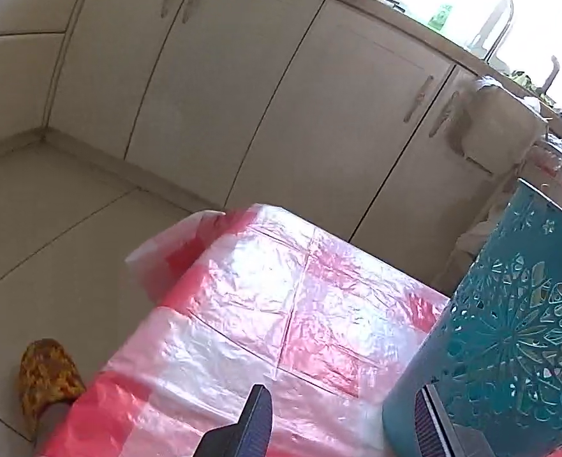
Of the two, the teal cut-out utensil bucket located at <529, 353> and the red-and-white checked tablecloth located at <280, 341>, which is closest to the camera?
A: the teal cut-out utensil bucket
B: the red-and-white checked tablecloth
A
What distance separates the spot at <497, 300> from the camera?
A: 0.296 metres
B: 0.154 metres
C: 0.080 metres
B
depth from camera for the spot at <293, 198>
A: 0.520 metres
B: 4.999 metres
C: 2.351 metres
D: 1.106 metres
D
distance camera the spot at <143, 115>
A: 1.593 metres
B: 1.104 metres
B
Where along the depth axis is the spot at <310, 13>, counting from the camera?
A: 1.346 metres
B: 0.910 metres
B
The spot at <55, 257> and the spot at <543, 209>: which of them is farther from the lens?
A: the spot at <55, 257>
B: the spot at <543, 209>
A
